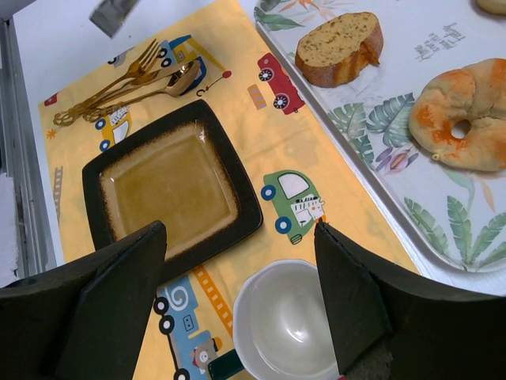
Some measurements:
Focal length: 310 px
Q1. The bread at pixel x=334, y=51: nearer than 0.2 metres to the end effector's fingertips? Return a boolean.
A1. false

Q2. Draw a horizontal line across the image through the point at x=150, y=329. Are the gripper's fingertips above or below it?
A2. above

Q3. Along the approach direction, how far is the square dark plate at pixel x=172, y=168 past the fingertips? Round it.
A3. 0.19 metres

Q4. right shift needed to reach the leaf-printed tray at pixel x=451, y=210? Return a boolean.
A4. true

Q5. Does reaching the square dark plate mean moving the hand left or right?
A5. left

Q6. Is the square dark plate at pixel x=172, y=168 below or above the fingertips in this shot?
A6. above

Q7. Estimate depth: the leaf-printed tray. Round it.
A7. 0.30 metres

